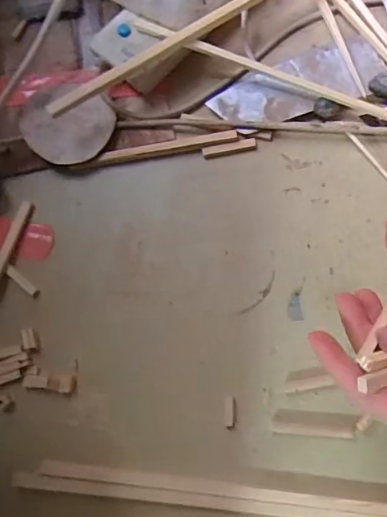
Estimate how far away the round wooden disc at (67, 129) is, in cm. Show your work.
Endpoints: (18, 124), (115, 124)
True span ≈ 10.1 cm
Span in the image = 115 − 18 = 97 px
Focal length ≈ 480 px
Distance from the camera = focal length × true span / span in the image = 480 × 10.1 / 97 = 50.0 cm
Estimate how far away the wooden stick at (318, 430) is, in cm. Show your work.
Endpoints: (270, 428), (355, 433)
True span ≈ 7.9 cm
Span in the image = √((355 − 270)² + (433 − 428)²) = 85 px
Distance from the camera = focal length × true span / span in the image = 480 × 7.9 / 85 = 44.6 cm
